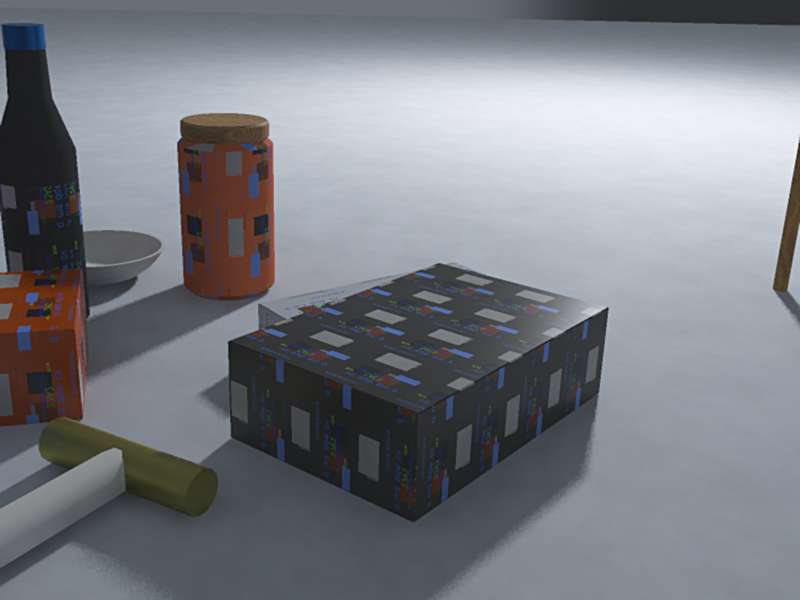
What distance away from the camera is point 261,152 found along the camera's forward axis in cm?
79.0

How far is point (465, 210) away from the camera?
1148 millimetres

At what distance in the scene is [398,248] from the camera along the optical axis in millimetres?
988

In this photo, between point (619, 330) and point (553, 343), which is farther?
point (619, 330)

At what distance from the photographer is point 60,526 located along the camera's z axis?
0.477m

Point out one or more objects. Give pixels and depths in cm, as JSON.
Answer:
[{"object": "bottle", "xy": [37, 164], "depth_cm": 70.3}, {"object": "jar", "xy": [226, 205], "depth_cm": 78.7}]

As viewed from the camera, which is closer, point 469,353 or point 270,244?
point 469,353

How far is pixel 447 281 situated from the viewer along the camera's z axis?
0.684m

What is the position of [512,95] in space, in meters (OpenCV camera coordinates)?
(0.259, -0.471, 2.164)

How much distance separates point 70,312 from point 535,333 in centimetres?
30.0

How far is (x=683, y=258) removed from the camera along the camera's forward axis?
988 mm

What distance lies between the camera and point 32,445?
572mm

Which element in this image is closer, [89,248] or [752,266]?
[89,248]

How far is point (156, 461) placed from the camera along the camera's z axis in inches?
20.01

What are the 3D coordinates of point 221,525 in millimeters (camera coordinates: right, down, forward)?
(-95, 120, 499)

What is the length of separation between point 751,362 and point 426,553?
0.369 meters

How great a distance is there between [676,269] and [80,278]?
579 millimetres

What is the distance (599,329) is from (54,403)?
361 millimetres
